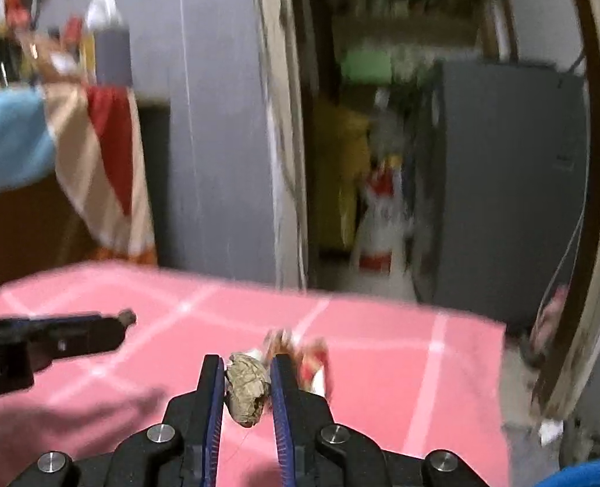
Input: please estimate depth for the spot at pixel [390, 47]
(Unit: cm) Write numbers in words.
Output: one hundred sixty-one centimetres
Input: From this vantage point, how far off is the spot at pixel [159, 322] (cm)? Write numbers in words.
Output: twenty-eight centimetres
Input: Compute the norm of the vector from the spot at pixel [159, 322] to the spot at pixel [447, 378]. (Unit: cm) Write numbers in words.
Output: twenty-three centimetres
